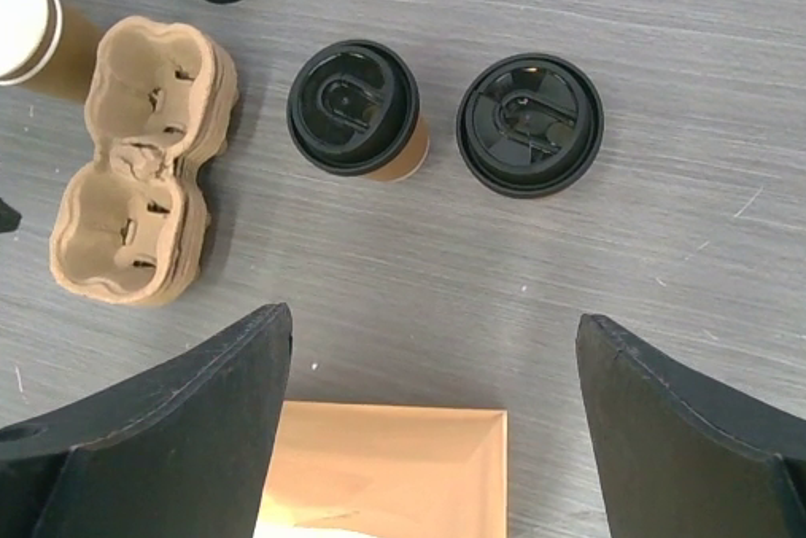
Width across the black-lidded coffee cup @ (356, 124), please. Report lengths in cm.
Answer:
8.4 cm
Could you estimate how far the black-lidded coffee cup @ (356, 124) is from the camera (cm)?
Answer:
38.8 cm
